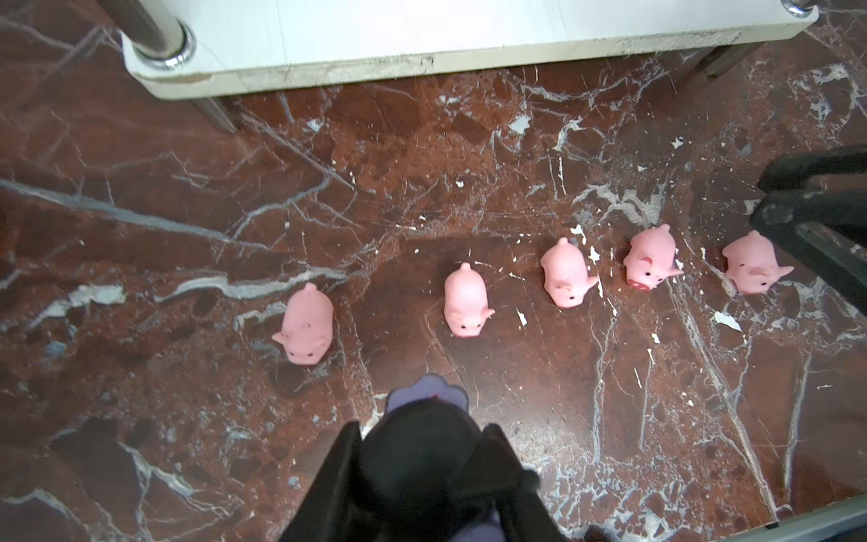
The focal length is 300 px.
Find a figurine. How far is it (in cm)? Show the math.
Position in the image: (305, 335)
Edges: (284, 314), (332, 336)
Size in the image = √((332 - 284)² + (336 - 314)²) = 53 px
Physical size ≈ 3.3 cm
Depth = focal length · physical size / size in the image = 300 · 3.3 / 53 = 18.7 cm
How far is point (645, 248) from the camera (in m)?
0.243
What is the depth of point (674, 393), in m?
0.250
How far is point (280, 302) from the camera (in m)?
0.219
